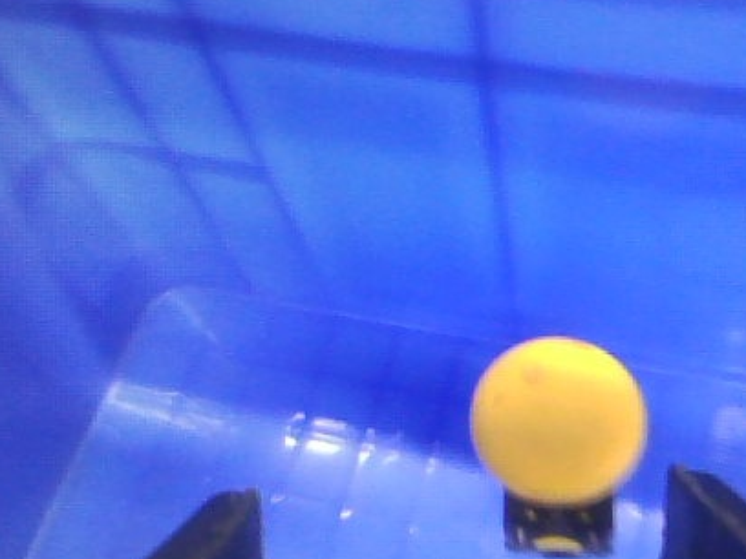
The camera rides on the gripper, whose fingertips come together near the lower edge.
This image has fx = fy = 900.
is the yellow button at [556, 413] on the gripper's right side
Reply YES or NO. YES
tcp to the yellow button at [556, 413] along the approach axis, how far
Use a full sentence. Along the gripper's pointing direction, the yellow button at [556, 413] lies ahead of the fingertips by 3in.
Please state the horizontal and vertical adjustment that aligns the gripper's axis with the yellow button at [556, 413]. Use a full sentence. To line the gripper up with the yellow button at [556, 413] in its own frame, it should move 1in right and 1in down.
